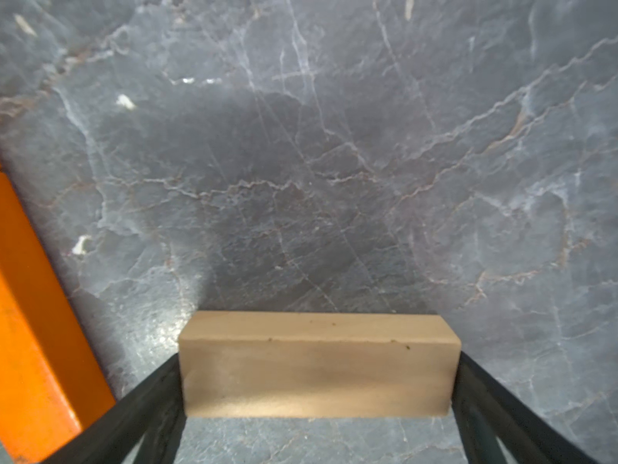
[INFO] fingertips to the plain tan wooden block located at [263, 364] (meters): 0.025
